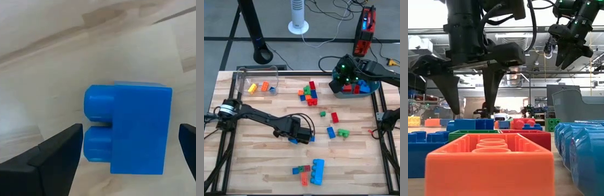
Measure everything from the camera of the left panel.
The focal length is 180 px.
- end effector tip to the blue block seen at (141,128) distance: 1.1 cm
